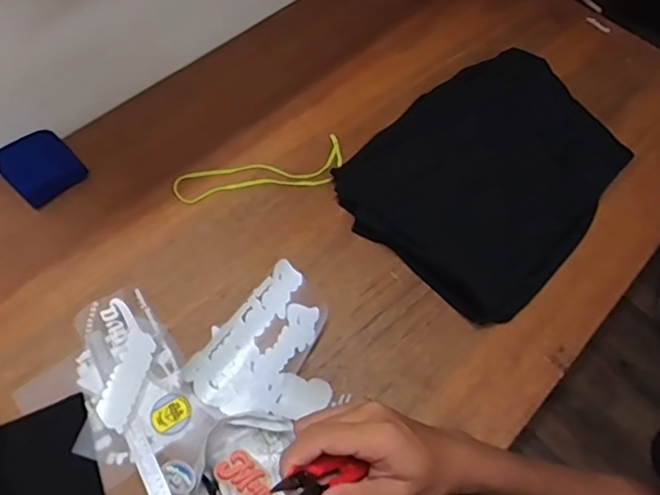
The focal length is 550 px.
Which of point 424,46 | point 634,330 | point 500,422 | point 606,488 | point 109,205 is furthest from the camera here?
point 634,330

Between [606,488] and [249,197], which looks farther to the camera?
[249,197]

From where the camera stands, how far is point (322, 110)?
106.4 centimetres

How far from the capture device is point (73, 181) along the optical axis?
3.152 ft

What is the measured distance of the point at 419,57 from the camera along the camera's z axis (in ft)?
3.76

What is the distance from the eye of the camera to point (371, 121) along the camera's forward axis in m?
1.05

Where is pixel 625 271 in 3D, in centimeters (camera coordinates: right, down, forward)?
(50.9, 4.2, 94.0)

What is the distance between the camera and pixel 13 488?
0.71 metres

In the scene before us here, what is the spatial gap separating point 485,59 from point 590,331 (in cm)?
56.0

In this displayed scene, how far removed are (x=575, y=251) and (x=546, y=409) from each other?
2.639 ft

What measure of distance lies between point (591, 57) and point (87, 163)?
3.553 feet

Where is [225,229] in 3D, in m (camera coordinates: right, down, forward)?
(-0.179, -0.031, 0.944)

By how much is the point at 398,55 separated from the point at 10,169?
757mm

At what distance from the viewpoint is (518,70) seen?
107.4 centimetres

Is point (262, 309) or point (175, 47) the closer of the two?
point (262, 309)

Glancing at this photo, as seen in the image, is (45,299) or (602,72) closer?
(45,299)

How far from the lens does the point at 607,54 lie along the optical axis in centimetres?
120.2

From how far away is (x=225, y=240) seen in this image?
933 millimetres

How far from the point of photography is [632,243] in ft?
3.13

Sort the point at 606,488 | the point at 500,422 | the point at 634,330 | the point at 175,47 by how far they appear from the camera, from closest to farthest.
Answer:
1. the point at 606,488
2. the point at 500,422
3. the point at 175,47
4. the point at 634,330

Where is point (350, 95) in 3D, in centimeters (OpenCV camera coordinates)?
(4.0, -30.0, 107.0)

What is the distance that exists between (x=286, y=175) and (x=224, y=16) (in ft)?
1.40

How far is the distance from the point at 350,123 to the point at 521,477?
2.506 ft
